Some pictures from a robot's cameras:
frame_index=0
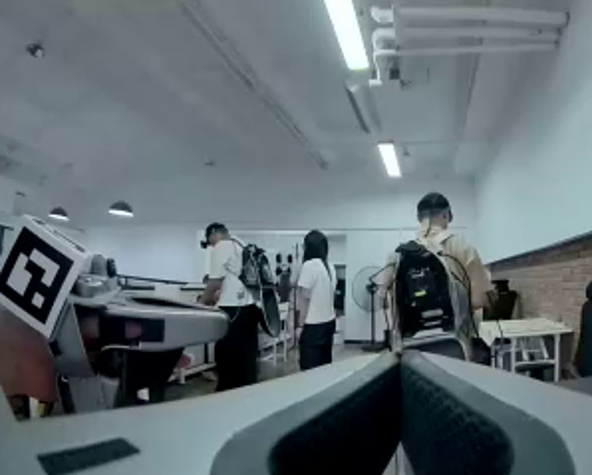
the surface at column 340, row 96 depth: 3.48 metres.
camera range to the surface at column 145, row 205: 6.26 metres.
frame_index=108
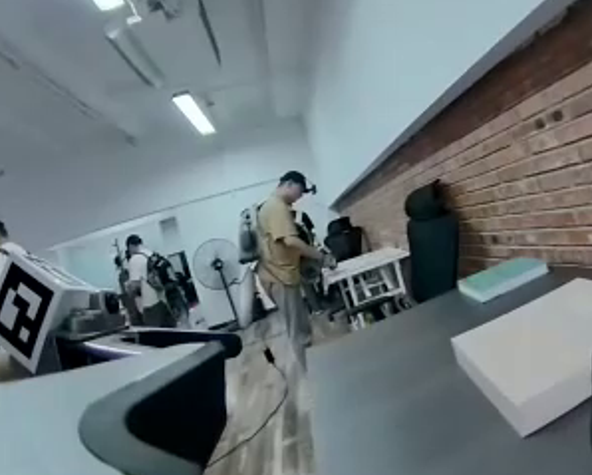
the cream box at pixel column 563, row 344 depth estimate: 0.30 metres.
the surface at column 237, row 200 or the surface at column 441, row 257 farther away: The surface at column 237, row 200.
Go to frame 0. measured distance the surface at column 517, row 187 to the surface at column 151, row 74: 4.42 metres.
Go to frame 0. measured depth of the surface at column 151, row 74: 3.47 metres.
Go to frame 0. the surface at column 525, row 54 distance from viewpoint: 1.79 metres.
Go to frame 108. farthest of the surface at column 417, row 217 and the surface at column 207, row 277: The surface at column 207, row 277.
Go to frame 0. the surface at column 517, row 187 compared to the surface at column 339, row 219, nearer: The surface at column 517, row 187.
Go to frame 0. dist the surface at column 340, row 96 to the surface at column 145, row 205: 4.65 metres.
